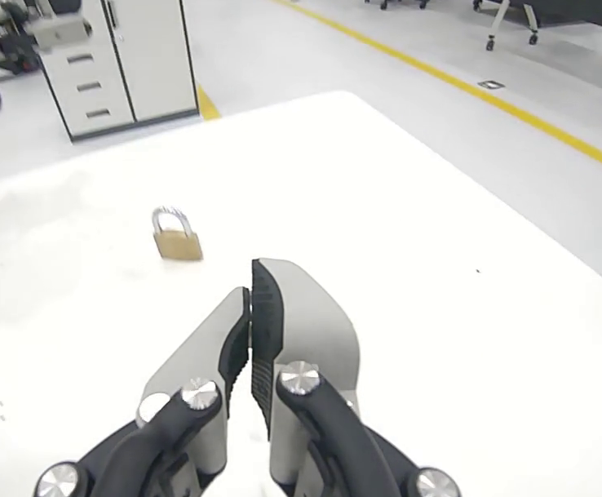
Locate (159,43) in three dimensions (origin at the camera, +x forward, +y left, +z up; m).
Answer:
(1.987, 0.714, 1.054)

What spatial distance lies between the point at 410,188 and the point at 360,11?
3.954m

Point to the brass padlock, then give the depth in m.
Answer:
(175, 235), 0.365 m

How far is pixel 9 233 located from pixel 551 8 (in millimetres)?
3473

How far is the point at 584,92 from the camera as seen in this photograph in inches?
97.40

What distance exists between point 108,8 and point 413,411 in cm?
218.1

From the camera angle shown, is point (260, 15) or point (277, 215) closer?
point (277, 215)

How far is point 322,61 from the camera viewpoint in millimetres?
2932

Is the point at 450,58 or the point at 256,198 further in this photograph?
the point at 450,58

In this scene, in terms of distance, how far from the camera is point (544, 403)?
27.1cm

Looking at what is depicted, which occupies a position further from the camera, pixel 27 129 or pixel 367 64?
pixel 367 64

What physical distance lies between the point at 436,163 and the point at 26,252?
48.1 cm

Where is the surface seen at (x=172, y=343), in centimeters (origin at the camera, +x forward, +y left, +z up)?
(30.5, 10.3, -7.7)

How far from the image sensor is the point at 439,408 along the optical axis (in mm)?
267

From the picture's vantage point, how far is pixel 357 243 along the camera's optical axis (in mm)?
393

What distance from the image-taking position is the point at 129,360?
0.293 metres

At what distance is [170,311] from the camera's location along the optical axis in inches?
13.02

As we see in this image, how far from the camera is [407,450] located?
245 mm
